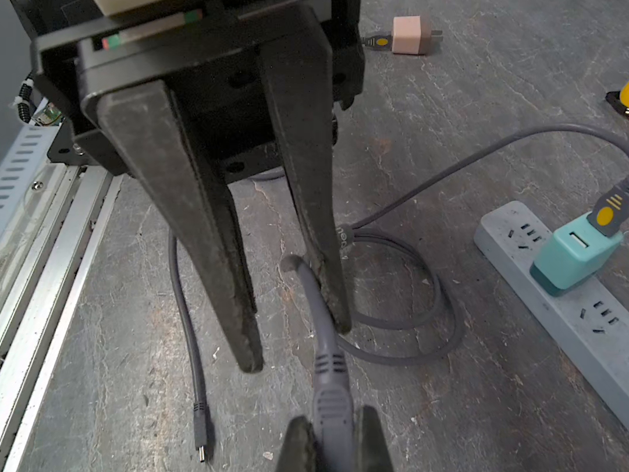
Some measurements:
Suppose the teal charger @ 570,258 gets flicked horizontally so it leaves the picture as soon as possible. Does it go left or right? Right
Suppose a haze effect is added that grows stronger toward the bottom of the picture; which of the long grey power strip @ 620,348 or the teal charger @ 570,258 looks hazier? The long grey power strip
